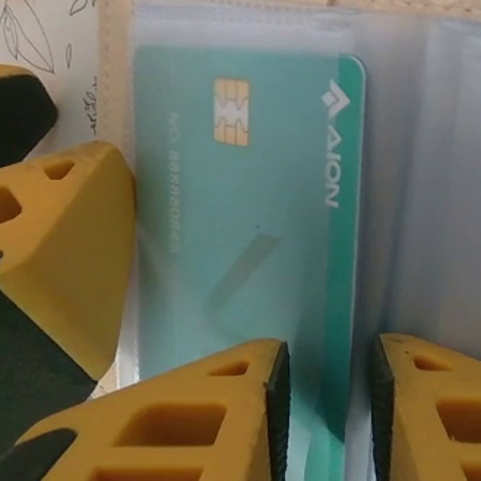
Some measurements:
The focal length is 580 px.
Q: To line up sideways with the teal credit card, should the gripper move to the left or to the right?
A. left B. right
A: A. left
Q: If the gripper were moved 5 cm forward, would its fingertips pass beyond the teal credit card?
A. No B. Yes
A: B. Yes
